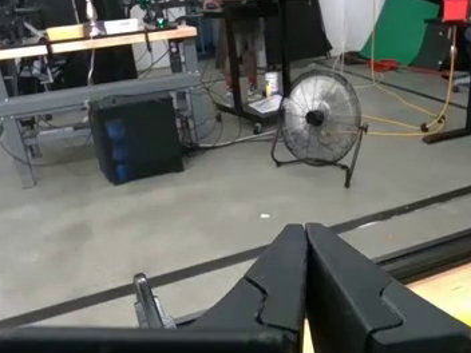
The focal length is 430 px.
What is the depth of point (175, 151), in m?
2.620
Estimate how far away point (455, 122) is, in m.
3.000
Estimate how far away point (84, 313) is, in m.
1.560
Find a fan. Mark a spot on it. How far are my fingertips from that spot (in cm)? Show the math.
Where the fingertips would meet: at (301, 243), depth ≈ 11.0 cm
Fan: at (320, 129), depth ≈ 232.9 cm
Forward = object depth − fingertip depth = 232.9 − 11.0 = 221.9 cm
Right of the fingertips ≈ 31.0 cm
Down from the fingertips ≈ -22.8 cm
Straight-line distance = √(forward² + right² + down²) = √(221.9² + 31.0² + (-22.8)²) = 225.2 cm
